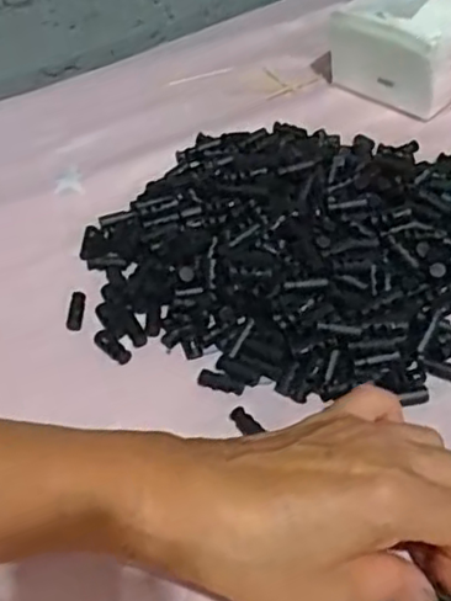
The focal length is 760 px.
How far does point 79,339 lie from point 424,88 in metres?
0.297

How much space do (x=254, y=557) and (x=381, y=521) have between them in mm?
47

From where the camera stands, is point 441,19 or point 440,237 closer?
point 440,237

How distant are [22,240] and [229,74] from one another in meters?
0.231

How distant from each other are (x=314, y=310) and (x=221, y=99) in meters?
0.240

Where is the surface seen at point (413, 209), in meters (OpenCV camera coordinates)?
(0.112, -0.054, 0.456)

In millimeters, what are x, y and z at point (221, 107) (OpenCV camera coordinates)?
(-3, -147, 578)

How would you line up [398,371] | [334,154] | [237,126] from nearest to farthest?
[398,371]
[334,154]
[237,126]

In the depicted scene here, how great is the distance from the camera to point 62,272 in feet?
1.552

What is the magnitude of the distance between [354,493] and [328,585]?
0.038 metres

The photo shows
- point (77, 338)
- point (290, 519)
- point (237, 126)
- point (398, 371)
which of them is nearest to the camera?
point (290, 519)

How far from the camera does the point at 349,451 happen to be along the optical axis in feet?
0.958

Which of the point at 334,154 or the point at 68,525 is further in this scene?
the point at 334,154

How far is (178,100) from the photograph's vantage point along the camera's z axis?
0.588 meters

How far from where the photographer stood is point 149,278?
451 mm

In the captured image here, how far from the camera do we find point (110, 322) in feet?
1.447

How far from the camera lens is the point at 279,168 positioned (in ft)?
1.597

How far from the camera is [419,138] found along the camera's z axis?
537mm

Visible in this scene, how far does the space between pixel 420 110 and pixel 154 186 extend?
198 millimetres

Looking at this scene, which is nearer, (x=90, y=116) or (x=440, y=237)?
(x=440, y=237)

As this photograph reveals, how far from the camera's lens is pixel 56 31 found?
0.877 metres

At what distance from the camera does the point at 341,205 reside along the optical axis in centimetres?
45.8

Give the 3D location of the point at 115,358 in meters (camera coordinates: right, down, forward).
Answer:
(-0.062, 0.033, 0.429)
